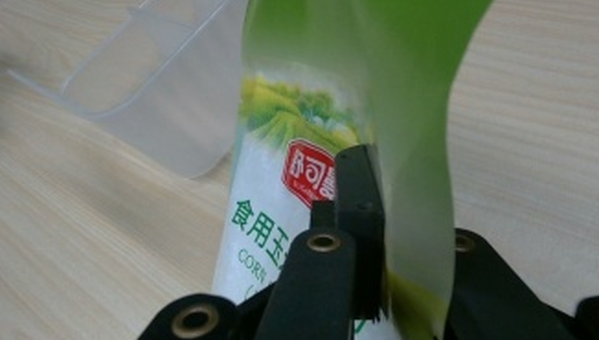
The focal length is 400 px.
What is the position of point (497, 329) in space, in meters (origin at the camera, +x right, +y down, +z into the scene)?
(0.027, 0.022, 0.054)

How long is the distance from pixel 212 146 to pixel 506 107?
0.190m

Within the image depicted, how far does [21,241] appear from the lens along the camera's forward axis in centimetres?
31.6

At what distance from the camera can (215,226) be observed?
26.2 cm

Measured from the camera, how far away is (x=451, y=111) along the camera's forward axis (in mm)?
247

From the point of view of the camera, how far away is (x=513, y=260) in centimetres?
19.3

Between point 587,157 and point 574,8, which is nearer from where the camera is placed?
point 587,157

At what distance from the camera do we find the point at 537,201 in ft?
0.666

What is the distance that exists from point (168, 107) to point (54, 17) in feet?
1.237

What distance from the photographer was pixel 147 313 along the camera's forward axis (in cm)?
24.8

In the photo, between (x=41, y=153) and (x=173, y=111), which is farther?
(x=41, y=153)

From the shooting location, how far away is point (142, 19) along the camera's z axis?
334mm

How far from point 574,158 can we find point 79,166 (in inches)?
13.90

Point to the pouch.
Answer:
(346, 118)

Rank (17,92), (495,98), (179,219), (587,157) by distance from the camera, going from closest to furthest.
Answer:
(587,157)
(495,98)
(179,219)
(17,92)

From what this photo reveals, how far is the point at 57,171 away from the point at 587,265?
14.77 inches

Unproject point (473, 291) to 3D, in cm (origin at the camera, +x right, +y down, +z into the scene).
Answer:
(2.8, 1.9, 6.2)

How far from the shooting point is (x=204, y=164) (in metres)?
0.276
